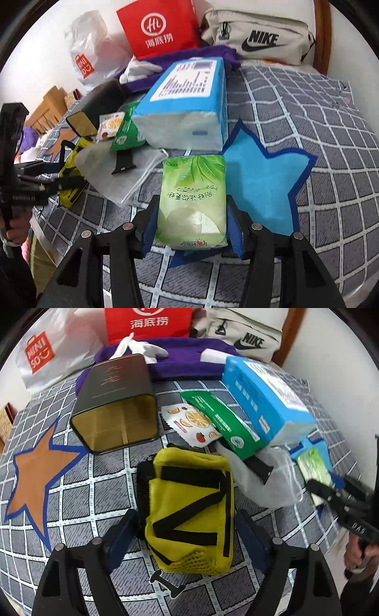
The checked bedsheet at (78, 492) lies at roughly 118 mm from the camera.
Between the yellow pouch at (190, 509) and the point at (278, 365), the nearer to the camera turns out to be the yellow pouch at (190, 509).
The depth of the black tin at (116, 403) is 96 mm.
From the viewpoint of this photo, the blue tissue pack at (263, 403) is 148 mm away.
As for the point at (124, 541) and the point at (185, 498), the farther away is the point at (185, 498).
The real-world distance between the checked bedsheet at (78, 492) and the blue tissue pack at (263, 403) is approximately 233 mm.
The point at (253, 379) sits 151 mm from the camera.
